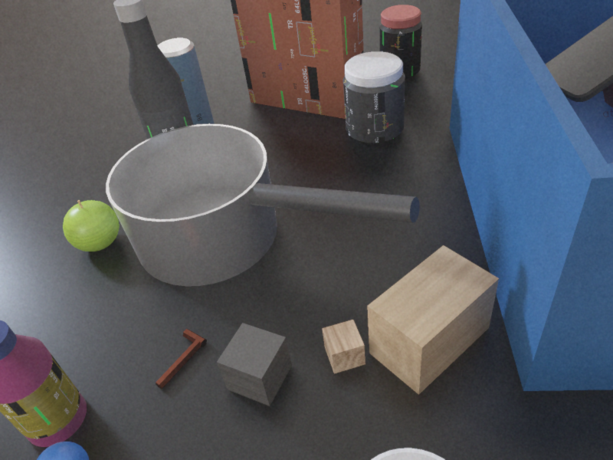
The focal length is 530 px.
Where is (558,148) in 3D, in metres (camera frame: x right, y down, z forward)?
(0.159, -0.051, 0.335)

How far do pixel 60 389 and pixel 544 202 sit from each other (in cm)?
39.7

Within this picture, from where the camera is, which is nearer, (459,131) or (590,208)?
(590,208)

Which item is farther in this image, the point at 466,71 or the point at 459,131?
the point at 459,131

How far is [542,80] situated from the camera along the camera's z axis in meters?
0.371

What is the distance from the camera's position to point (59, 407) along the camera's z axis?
1.413 ft

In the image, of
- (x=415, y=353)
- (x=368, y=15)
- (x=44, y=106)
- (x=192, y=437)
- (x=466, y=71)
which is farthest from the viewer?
(x=368, y=15)

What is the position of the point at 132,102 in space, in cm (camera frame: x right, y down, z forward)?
(-29.1, -21.3, 88.7)

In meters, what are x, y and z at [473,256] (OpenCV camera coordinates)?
(0.173, 0.028, 0.553)

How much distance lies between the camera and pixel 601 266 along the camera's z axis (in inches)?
13.22

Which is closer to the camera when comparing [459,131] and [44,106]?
[459,131]

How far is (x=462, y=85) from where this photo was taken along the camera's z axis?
2.061 feet

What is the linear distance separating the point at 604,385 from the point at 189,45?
1.978 feet

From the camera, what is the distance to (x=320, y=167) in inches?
27.41

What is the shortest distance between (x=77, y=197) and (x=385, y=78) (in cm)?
43.0

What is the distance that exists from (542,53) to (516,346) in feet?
1.243

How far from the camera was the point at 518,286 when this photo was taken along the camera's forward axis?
43.9 cm

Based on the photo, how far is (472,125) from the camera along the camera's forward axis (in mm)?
584

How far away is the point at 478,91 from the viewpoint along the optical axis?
1.796 feet

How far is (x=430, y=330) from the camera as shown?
1.348ft

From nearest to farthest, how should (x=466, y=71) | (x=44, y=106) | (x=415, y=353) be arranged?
(x=415, y=353) → (x=466, y=71) → (x=44, y=106)

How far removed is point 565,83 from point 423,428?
344 millimetres

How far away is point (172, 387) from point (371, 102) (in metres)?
0.414
